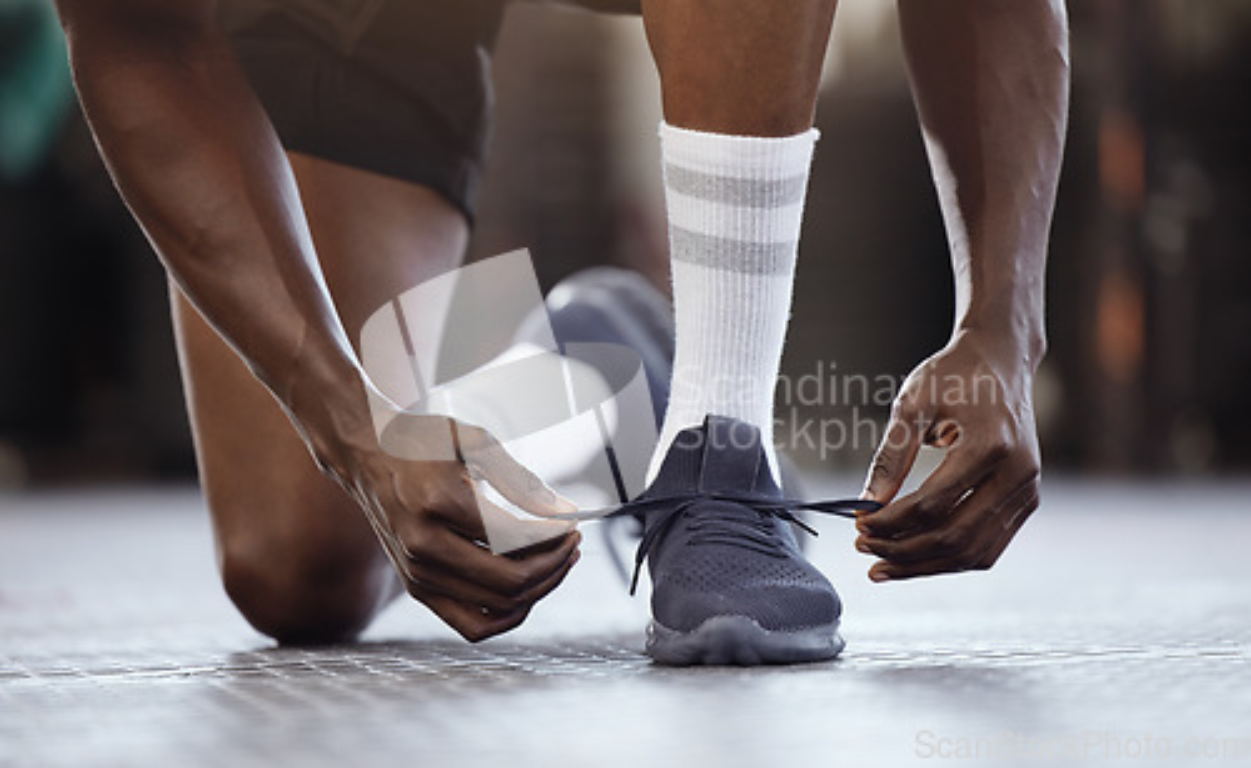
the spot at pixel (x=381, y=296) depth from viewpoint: 1.91 m
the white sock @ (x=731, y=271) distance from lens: 1.52 m
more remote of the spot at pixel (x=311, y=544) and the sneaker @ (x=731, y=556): the spot at pixel (x=311, y=544)
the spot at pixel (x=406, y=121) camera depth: 1.96 m
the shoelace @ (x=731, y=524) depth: 1.47 m
